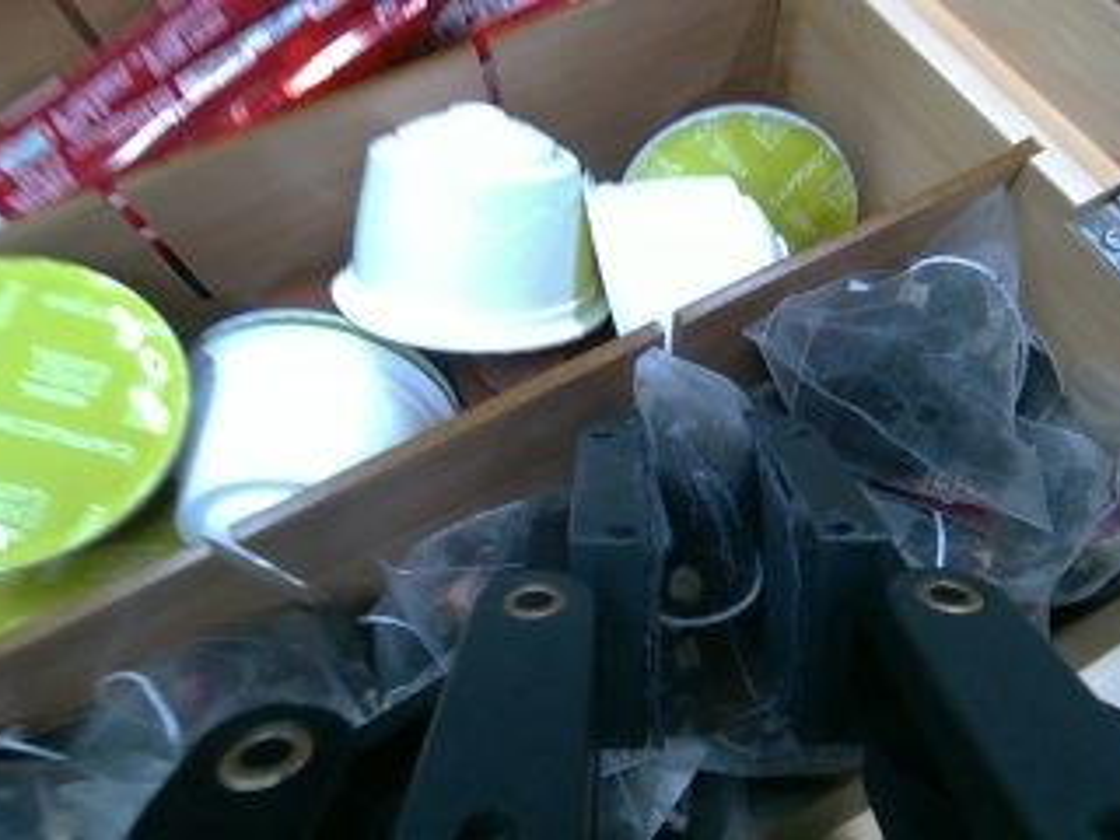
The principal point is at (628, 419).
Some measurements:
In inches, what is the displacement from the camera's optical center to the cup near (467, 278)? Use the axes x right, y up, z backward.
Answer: (-1.1, 0.9, -5.0)
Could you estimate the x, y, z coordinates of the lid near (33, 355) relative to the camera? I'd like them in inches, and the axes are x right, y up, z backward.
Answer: (-3.7, 0.4, -4.7)
